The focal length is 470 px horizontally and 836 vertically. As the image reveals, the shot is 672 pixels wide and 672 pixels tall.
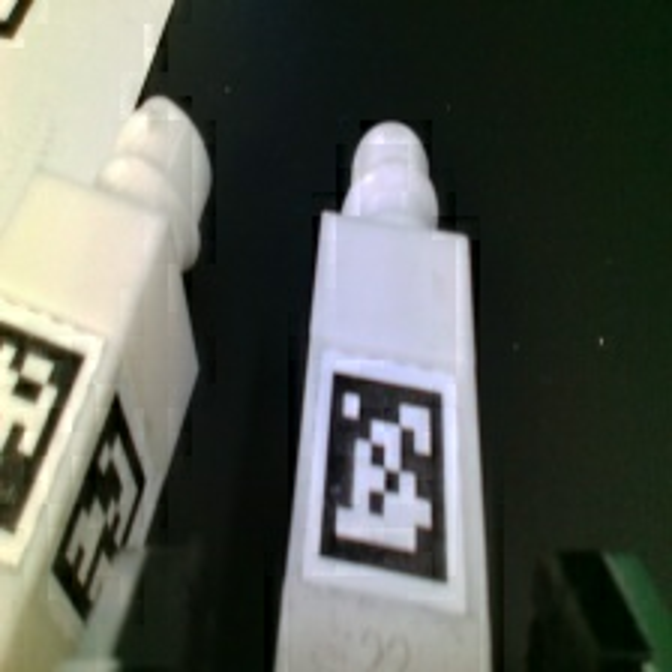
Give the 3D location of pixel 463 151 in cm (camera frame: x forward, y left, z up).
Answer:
(15.2, -3.9, 3.2)

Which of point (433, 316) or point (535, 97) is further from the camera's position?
point (535, 97)

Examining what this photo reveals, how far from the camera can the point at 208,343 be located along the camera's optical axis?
121mm

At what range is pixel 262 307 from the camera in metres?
0.125

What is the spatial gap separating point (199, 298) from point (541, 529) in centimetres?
9.0

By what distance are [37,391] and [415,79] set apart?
0.126 meters

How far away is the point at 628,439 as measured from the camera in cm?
11.7

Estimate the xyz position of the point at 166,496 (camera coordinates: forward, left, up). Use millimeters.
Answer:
(106, 39, -21)

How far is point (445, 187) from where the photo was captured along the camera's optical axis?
14.5 cm

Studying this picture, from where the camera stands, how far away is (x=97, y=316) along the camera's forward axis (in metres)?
0.085

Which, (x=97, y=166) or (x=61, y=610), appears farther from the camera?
(x=97, y=166)

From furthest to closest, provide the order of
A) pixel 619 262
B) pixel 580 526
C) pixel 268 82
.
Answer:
pixel 268 82, pixel 619 262, pixel 580 526

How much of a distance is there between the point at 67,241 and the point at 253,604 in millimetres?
54

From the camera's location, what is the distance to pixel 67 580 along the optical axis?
0.253ft

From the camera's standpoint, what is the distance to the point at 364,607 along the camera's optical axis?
0.069m

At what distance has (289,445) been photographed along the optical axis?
0.111 meters

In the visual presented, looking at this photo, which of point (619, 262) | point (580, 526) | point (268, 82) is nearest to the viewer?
point (580, 526)

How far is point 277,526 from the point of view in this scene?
4.10 inches

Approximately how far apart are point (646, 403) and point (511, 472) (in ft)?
0.129

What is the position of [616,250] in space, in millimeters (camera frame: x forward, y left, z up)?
(139, -81, 13)

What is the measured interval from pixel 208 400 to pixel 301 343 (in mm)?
24

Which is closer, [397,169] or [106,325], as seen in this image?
[106,325]

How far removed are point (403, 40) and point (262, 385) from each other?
96 millimetres
